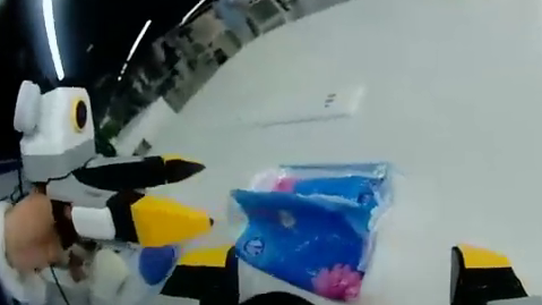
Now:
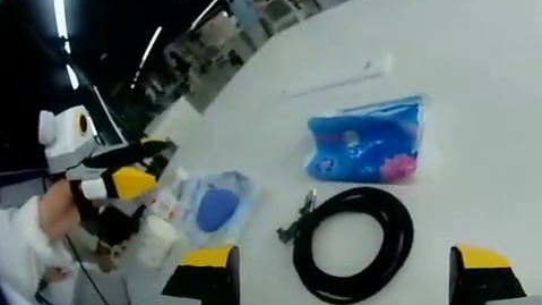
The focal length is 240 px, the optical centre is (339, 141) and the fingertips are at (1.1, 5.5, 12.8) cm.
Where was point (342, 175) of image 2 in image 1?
[272, 266]
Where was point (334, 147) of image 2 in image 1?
[266, 226]
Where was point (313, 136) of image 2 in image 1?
[242, 209]
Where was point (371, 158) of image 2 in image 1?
[307, 257]
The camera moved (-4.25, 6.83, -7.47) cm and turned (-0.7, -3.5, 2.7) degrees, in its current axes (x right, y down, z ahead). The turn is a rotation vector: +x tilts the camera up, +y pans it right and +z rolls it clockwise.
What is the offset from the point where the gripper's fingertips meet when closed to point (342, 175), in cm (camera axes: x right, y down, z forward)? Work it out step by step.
In image 1: (272, 266)
Lens distortion: too large to triangulate
Depth ≈ 24.9 cm
Right of the camera = (x − centre x) × depth / focal length = (342 − 339) × 24.9 / 240 = 0.3 cm
Down from the camera = (y − centre y) × depth / focal length = (175 − 141) × 24.9 / 240 = 3.5 cm
From the fingertips = (right, down, depth) − fingertips = (0.3, 3.5, 24.9) − (1.1, 5.5, 12.8) = (-0.8, -2.0, 12.1) cm
Between the fingers? no
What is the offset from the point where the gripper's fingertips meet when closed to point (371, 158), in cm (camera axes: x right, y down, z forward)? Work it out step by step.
In image 1: (307, 257)
Lens distortion: too large to triangulate
Depth ≈ 23.9 cm
Right of the camera = (x − centre x) × depth / focal length = (371 − 339) × 23.9 / 240 = 3.2 cm
Down from the camera = (y − centre y) × depth / focal length = (158 − 141) × 23.9 / 240 = 1.7 cm
From the fingertips = (right, down, depth) − fingertips = (3.2, 1.7, 23.9) − (1.1, 5.5, 12.8) = (2.1, -3.8, 11.1) cm
Between the fingers? no
